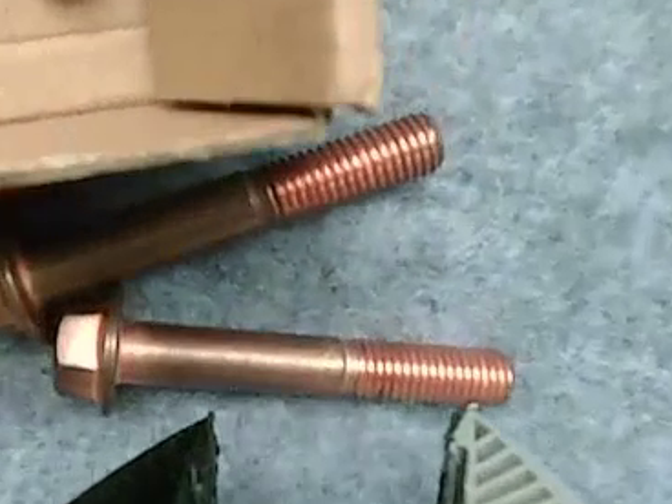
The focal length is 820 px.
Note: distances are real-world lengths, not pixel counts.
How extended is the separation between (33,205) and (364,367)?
59mm

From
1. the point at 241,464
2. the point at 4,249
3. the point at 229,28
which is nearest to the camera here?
the point at 229,28

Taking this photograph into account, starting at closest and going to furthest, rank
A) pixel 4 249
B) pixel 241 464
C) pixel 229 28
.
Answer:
pixel 229 28 → pixel 4 249 → pixel 241 464

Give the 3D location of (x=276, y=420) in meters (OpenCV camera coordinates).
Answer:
(-0.010, 0.029, 0.141)

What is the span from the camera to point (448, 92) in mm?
133

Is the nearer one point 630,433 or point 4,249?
point 4,249

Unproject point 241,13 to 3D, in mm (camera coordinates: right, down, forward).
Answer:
(-10, -26, 91)

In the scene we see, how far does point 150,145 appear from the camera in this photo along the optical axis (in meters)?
0.08

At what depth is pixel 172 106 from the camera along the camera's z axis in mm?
111

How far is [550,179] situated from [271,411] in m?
0.06

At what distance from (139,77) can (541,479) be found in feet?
0.27

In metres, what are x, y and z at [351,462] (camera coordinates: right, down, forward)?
(0.003, 0.038, 0.145)

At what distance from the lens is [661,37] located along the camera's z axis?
0.445 feet

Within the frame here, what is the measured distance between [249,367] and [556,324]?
54 mm

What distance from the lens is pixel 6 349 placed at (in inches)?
5.17

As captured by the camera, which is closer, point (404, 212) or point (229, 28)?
point (229, 28)

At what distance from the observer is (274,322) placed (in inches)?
5.40

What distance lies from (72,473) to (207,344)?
37 mm

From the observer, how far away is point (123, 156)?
0.08 metres

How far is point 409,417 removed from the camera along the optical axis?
0.475 ft

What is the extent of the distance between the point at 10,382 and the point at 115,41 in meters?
0.06

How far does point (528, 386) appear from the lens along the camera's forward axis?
0.15 metres

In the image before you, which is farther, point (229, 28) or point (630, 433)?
point (630, 433)
